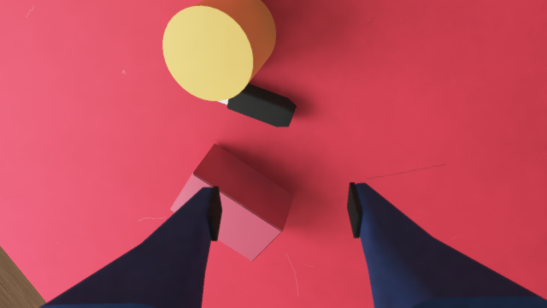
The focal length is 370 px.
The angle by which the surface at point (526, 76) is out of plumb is 90°.
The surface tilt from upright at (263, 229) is 90°.
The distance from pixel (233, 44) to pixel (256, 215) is 10.0cm.
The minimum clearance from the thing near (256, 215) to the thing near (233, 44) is 5.2cm.
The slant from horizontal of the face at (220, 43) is 0°.
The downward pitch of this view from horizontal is 55°.
